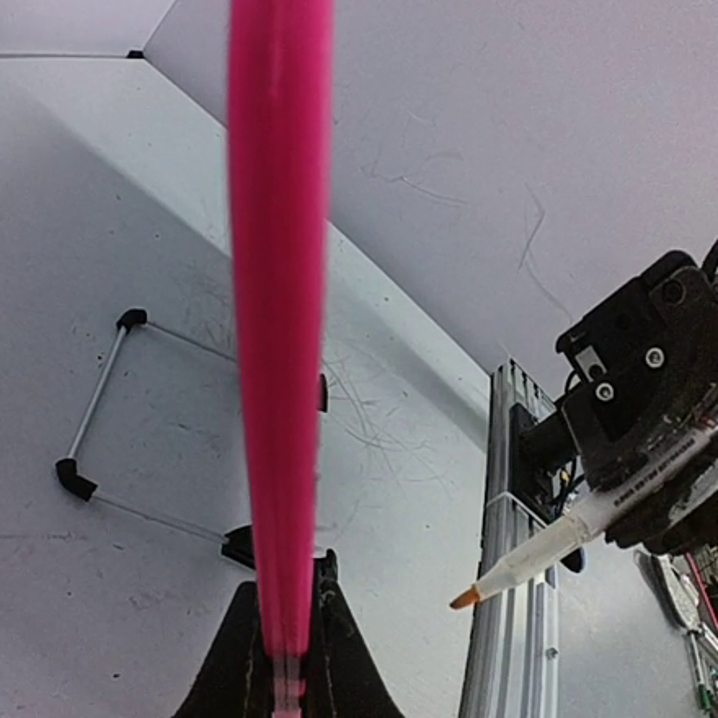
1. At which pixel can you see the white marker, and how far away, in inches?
(633, 498), 4.3in
